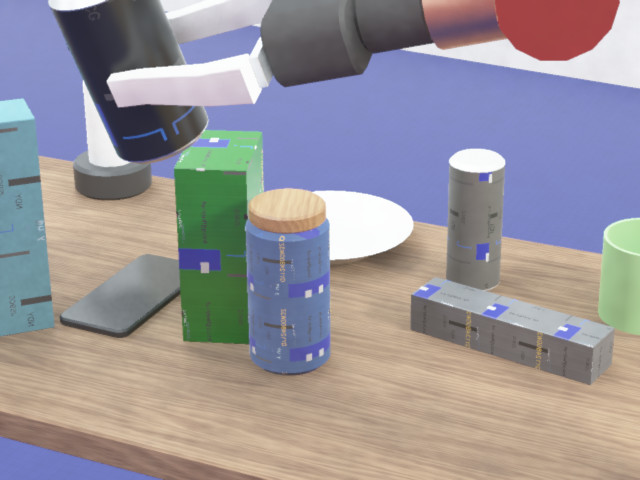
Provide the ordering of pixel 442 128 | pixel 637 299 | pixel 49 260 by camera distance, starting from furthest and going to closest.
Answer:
pixel 442 128
pixel 49 260
pixel 637 299

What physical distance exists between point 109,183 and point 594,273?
0.55 m

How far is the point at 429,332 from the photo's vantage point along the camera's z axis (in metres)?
1.39

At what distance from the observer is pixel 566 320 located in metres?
1.33

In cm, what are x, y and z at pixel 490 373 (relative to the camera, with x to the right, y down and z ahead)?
(15.1, 11.8, 132.6)

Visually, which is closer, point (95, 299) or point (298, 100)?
point (95, 299)

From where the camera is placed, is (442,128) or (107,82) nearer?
(107,82)

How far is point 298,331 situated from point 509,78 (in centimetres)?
375.1

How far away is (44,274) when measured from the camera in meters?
1.39

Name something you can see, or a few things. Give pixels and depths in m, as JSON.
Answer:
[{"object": "box", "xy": [216, 233], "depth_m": 1.334}, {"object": "can", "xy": [475, 218], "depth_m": 1.431}]

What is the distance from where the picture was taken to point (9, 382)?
131.9cm

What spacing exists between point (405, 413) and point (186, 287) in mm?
238

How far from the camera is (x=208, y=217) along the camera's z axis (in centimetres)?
132.9

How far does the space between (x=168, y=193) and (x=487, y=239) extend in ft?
1.40

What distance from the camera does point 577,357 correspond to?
1302mm

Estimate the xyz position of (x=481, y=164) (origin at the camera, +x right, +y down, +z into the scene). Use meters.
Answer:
(0.153, -0.071, 1.417)

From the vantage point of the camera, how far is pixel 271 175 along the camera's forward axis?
4197mm

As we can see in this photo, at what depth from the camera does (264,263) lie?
1280 mm
